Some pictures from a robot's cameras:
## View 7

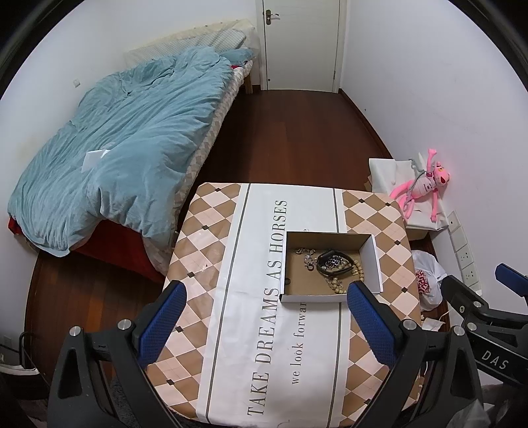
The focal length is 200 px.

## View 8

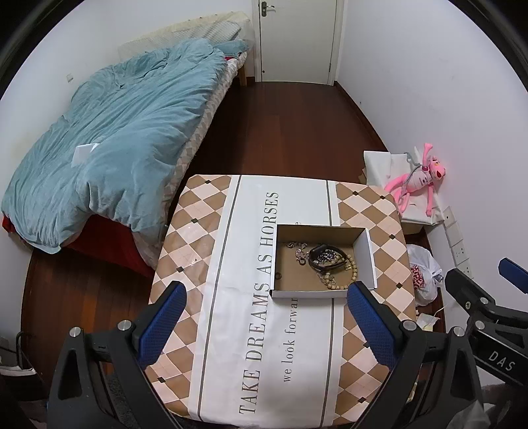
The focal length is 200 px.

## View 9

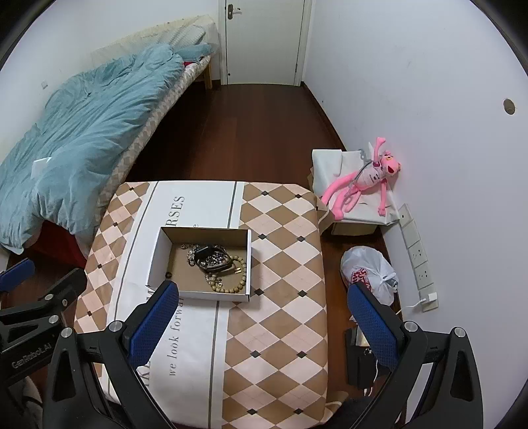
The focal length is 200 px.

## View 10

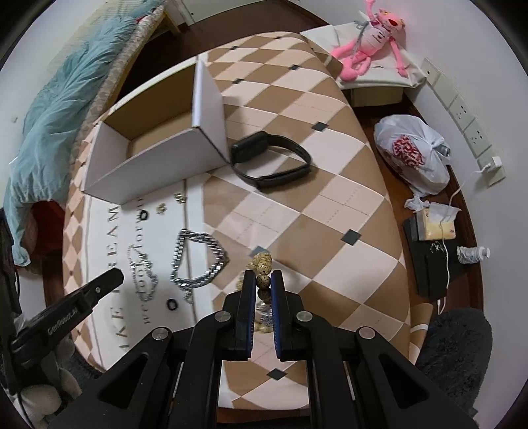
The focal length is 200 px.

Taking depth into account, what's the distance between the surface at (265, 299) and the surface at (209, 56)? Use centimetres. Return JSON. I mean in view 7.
{"result_cm": 160.3}

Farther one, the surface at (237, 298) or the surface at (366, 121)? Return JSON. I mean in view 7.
{"result": "surface at (366, 121)"}

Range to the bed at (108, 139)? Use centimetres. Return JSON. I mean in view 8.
{"result_cm": 38.4}

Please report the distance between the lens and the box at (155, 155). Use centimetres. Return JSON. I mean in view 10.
{"result_cm": 16.4}

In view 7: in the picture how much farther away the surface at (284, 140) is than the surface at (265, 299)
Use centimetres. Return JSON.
{"result_cm": 103.4}

